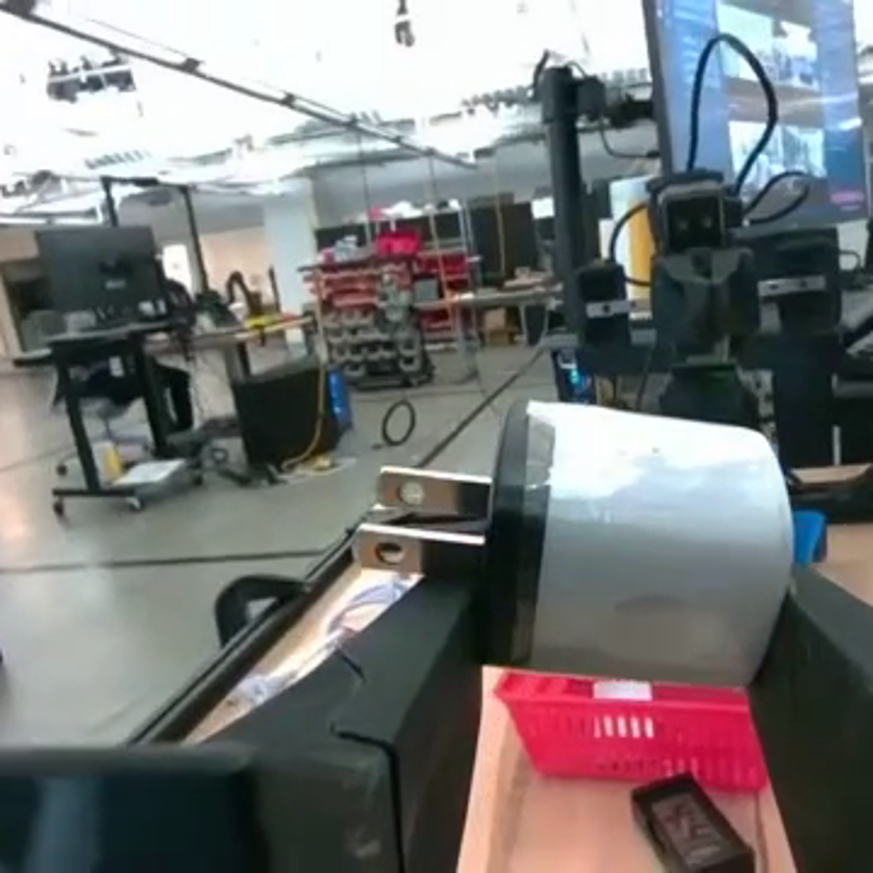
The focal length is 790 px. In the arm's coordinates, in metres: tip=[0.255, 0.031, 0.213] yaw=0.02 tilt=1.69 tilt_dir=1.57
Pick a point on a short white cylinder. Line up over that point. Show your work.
Short white cylinder: at (646, 546)
Where the gripper would land: (615, 580)
Error right in the image ≈ 0.003 m
Error up in the image ≈ -0.017 m (measured in the arm's xy plane; from this camera angle, the point appears above the landing spot)
Image right, in the arm's axes = (cos(yaw), sin(yaw)) = (cos(0.02), sin(0.02)) = (1.000, 0.020)
Image up, in the arm's axes = (-sin(yaw), cos(yaw)) = (-0.020, 1.000)
Move = error right × image right + error up × image up = 0.003 × (1.000, 0.020) + (-0.017) × (-0.020, 1.000) = (0.003, -0.017) m
Goal = tip + move = (0.255, 0.031) + (0.003, -0.017) = (0.258, 0.014) m
Distance to move = √(0.003² + (-0.017)²) = 0.017 m
Lined up before moving (within 0.02 m)? 0.017 < 0.02, so yes
